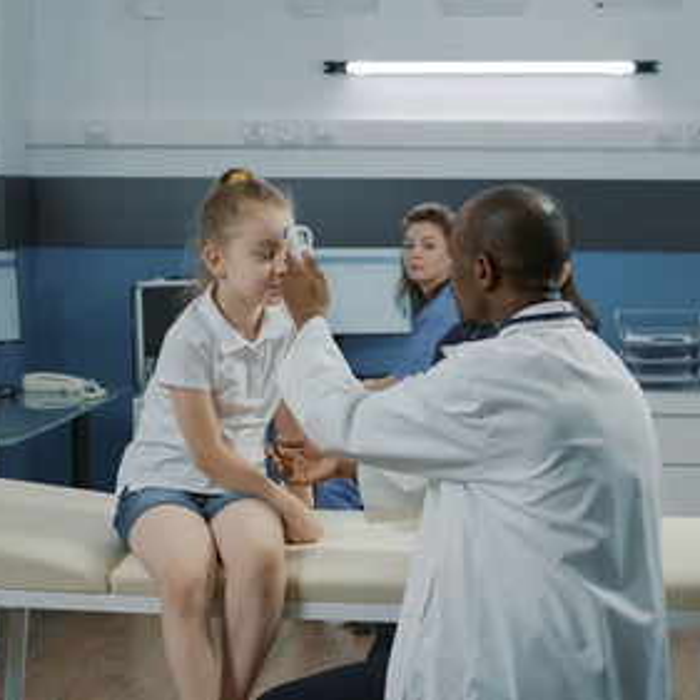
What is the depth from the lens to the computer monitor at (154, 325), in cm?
448.8
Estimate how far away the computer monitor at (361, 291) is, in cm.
469.1
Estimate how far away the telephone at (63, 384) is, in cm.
419.5
